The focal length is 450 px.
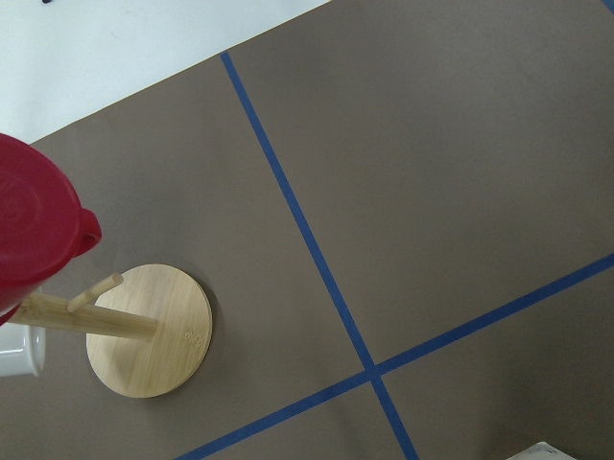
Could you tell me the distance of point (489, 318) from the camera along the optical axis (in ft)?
1.32

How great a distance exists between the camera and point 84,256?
19.03 inches

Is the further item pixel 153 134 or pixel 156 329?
pixel 153 134

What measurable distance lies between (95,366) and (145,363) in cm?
5.2

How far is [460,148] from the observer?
45.3 centimetres

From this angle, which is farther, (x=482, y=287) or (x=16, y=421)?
(x=16, y=421)

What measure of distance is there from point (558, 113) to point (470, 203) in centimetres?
13.2

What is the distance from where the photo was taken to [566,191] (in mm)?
425

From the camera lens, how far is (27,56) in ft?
2.36

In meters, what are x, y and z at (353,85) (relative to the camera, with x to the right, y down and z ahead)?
(0.051, -0.163, 0.494)

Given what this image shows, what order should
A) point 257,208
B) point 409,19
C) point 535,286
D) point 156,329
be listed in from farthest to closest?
point 409,19 > point 257,208 > point 156,329 > point 535,286

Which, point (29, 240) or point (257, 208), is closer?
point (29, 240)

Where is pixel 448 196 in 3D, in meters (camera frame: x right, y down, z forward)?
(0.139, -0.035, 0.441)

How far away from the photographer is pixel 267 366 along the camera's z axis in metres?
0.42

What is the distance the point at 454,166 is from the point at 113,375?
39.1 centimetres

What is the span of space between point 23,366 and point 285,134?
321 millimetres

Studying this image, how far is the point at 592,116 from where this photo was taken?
44.2cm

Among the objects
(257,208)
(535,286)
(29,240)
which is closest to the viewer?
(29,240)

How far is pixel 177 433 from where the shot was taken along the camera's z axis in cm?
41.4

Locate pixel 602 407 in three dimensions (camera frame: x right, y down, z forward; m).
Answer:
(0.246, 0.146, 0.368)

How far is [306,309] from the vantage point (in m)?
0.43

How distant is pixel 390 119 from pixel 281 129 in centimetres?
11.9

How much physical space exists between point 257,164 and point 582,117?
1.094 ft
